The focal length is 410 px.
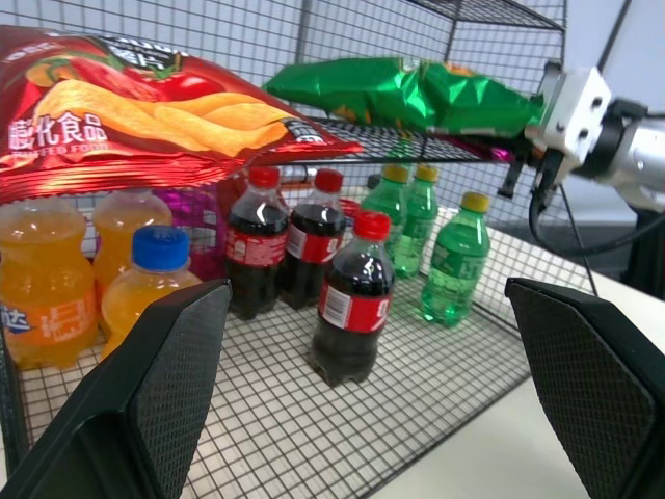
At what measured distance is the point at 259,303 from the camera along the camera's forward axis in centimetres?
40.2

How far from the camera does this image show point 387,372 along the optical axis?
38.7 centimetres

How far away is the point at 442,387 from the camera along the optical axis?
38.1 cm

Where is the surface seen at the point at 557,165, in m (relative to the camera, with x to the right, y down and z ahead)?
(0.153, -0.060, 0.274)

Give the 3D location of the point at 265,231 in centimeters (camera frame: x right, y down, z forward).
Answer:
(-6.0, -2.1, 36.9)

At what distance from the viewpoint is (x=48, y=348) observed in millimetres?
293

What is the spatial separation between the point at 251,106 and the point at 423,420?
11.06 inches

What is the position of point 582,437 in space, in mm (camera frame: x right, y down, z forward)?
(45, 33, 73)

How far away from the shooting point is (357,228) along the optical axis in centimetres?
31.5

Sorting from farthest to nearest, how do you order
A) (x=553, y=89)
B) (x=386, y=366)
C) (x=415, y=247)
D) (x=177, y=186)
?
(x=415, y=247)
(x=386, y=366)
(x=553, y=89)
(x=177, y=186)

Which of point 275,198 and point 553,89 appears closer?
point 553,89

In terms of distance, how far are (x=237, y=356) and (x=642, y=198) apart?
350mm

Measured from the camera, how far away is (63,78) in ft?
0.469

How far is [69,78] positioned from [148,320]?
0.392 feet

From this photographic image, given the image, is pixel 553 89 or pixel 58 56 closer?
pixel 58 56

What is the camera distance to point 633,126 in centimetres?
27.9

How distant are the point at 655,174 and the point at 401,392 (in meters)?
0.259

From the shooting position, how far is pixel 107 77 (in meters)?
0.161

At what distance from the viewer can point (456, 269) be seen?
438mm

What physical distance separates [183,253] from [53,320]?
14.0cm

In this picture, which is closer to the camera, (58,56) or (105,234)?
(58,56)

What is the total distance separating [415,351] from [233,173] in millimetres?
319

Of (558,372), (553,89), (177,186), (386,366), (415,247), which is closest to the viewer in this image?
(558,372)
